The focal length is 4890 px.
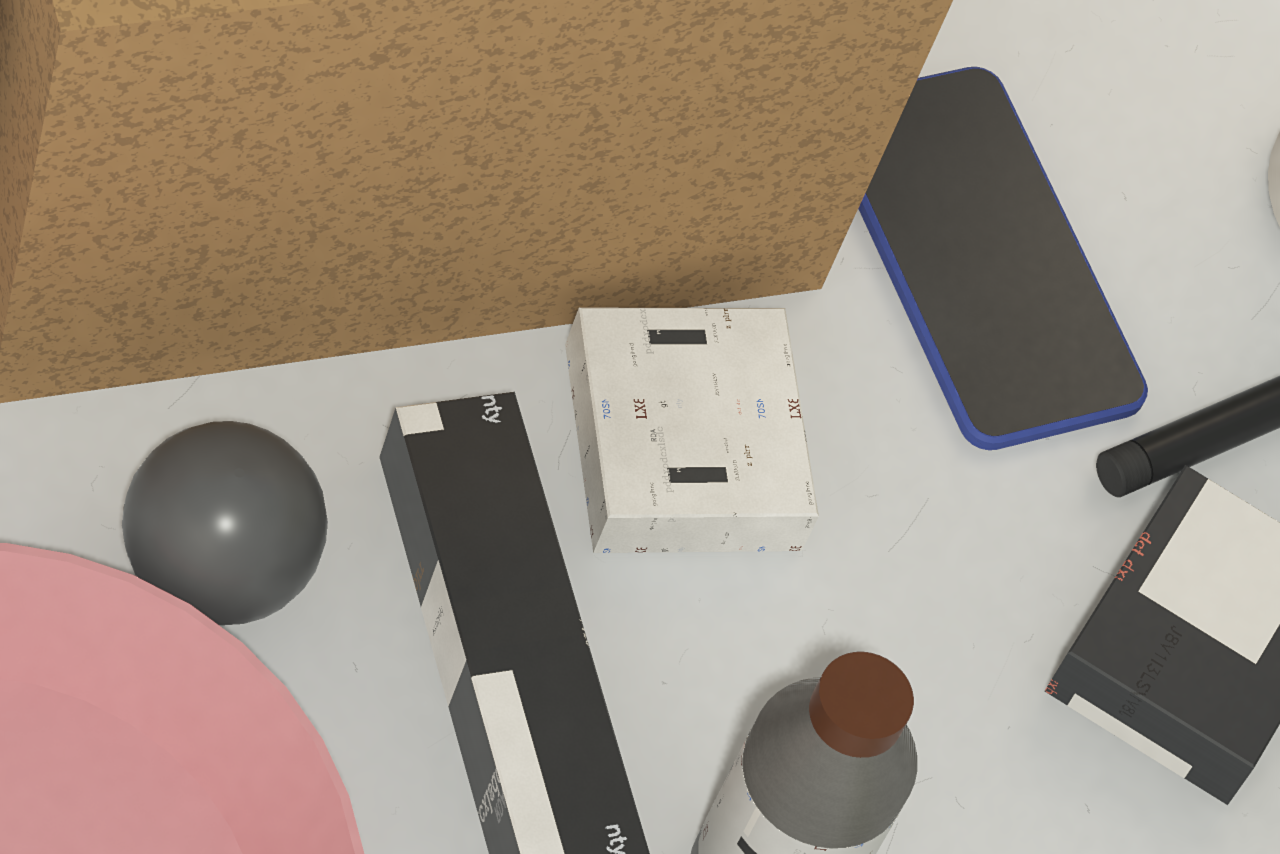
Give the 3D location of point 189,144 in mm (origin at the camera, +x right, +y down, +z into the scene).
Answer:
(-141, -88, 1527)

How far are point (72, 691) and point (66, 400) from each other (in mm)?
113

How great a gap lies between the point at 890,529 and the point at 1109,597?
82 millimetres

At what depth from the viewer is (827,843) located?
1.53 m

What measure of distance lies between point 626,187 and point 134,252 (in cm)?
16.8

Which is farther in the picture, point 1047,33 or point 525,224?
point 1047,33

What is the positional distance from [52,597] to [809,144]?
295 mm

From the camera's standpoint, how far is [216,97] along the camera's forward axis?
1.51 metres

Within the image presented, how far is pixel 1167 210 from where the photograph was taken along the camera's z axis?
70.06 inches

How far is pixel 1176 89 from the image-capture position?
180.8 cm

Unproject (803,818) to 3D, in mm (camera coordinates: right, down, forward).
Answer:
(51, 121, 1516)

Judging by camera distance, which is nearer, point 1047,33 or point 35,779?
point 35,779

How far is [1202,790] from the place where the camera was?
1659 mm

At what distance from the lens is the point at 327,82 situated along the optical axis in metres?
1.52

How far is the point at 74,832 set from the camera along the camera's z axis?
155.9cm

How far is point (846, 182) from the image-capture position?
1.67 m

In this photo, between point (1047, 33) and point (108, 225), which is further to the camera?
point (1047, 33)
